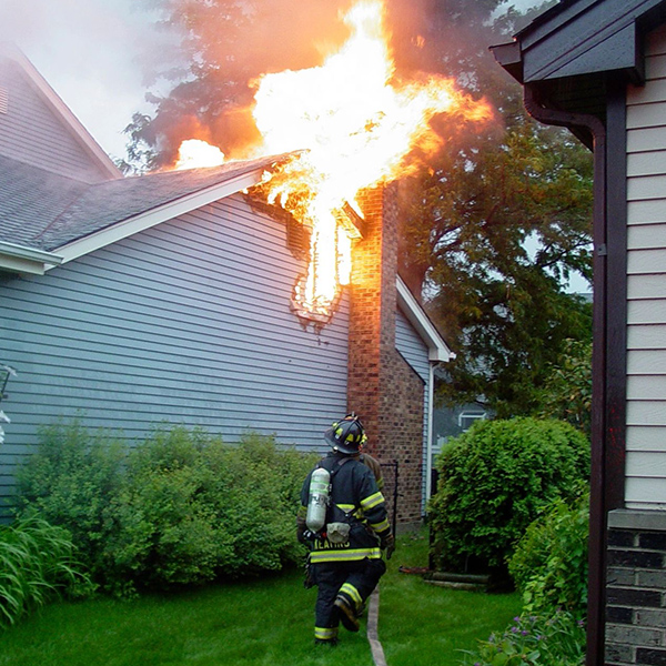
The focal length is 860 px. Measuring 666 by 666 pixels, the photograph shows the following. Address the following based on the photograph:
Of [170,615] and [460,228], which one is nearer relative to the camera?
[170,615]

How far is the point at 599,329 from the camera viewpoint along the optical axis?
4.86m

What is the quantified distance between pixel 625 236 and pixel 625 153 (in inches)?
19.5

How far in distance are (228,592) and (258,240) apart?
588cm

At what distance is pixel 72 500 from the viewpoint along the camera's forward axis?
8789 millimetres

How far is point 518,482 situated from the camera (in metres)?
10.1

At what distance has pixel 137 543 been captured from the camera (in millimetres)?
8398

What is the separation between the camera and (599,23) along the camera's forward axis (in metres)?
5.07

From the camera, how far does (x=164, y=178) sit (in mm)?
14156

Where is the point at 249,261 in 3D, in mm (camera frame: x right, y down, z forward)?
(-1277, -1091, 13133)

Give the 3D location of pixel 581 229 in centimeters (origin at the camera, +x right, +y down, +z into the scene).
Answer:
(735, -308, 2555)

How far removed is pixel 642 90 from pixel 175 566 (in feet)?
20.0

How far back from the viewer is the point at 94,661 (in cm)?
659

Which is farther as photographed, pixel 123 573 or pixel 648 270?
pixel 123 573

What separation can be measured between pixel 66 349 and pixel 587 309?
66.3 ft

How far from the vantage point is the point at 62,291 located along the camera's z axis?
10234 millimetres

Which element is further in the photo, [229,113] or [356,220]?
[229,113]

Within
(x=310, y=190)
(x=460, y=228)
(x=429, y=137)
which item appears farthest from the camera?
(x=460, y=228)

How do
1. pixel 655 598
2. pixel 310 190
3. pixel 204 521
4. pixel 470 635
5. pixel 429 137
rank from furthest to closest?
pixel 429 137
pixel 310 190
pixel 204 521
pixel 470 635
pixel 655 598

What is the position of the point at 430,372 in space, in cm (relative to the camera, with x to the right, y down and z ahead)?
(205, 83, 1823)

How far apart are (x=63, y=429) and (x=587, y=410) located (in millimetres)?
7508

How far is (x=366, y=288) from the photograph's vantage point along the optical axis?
14.9 meters

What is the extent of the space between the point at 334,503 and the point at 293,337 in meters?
6.79
